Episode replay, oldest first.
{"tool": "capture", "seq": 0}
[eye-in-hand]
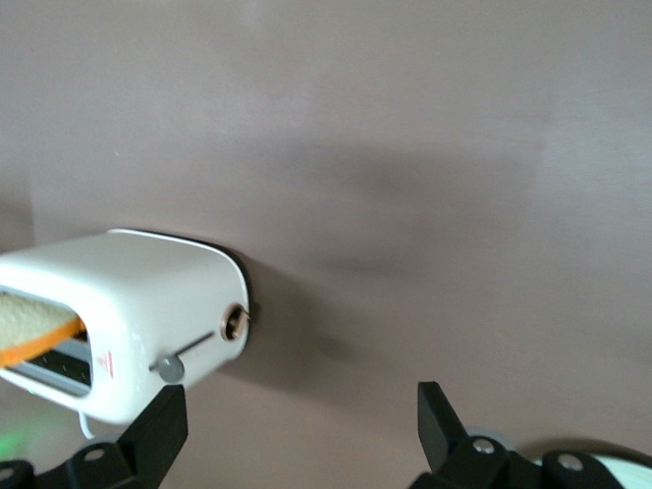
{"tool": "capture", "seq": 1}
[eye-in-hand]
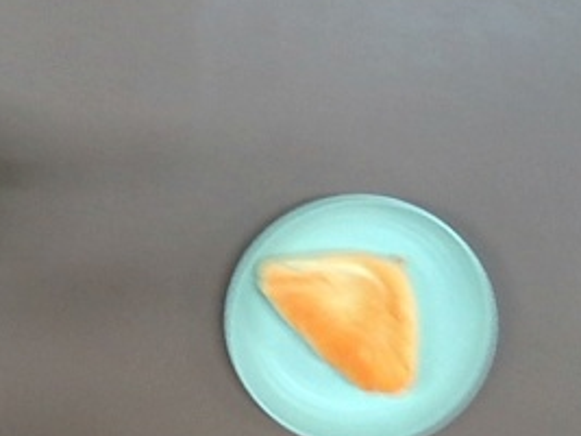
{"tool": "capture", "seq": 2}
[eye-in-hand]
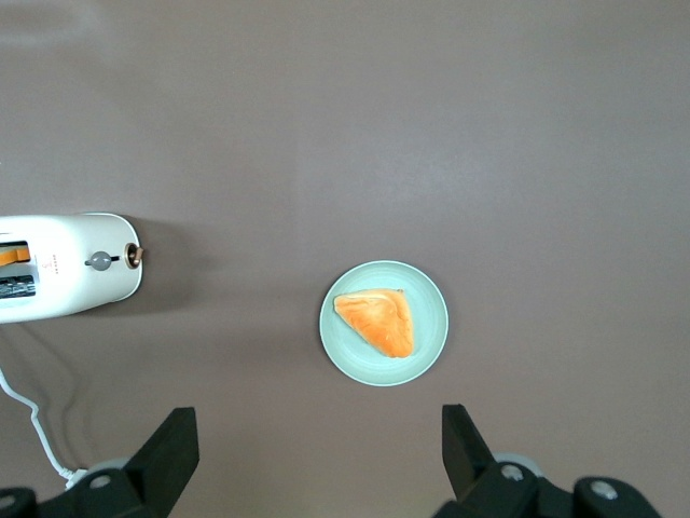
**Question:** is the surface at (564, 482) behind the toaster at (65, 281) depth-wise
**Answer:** Yes

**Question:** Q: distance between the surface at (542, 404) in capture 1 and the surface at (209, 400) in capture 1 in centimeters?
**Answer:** 26.1

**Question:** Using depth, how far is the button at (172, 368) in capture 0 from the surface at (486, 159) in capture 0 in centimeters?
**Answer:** 30.7

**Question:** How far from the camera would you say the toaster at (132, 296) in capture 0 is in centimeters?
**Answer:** 31.4

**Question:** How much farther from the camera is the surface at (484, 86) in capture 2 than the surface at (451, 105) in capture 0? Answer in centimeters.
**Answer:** 30.8

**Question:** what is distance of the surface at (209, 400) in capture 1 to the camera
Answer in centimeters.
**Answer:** 67.3

